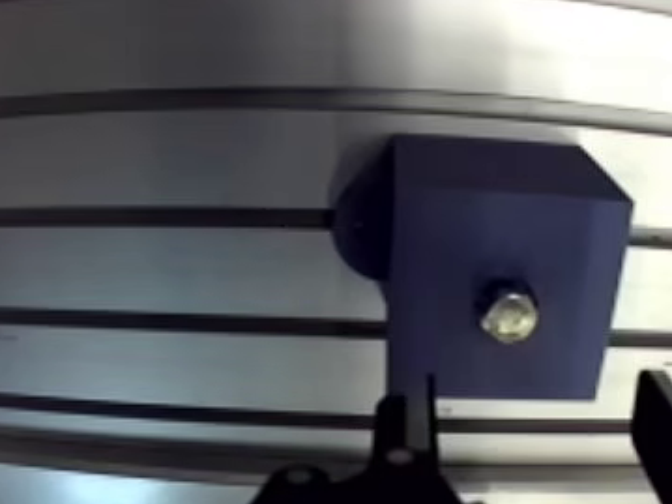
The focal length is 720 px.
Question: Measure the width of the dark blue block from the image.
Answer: 73 millimetres.

